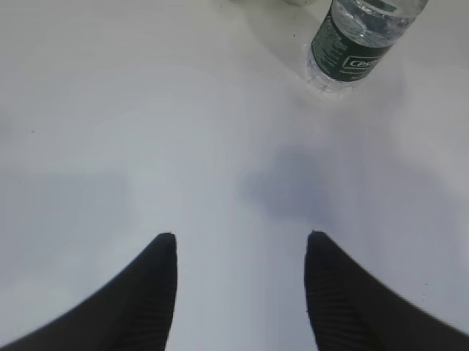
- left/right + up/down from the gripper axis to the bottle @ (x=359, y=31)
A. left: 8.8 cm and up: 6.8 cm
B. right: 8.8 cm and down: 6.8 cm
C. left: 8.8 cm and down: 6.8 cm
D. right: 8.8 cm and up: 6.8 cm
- D. right: 8.8 cm and up: 6.8 cm
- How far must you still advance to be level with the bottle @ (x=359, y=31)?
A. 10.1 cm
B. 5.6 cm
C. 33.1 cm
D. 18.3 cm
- D. 18.3 cm
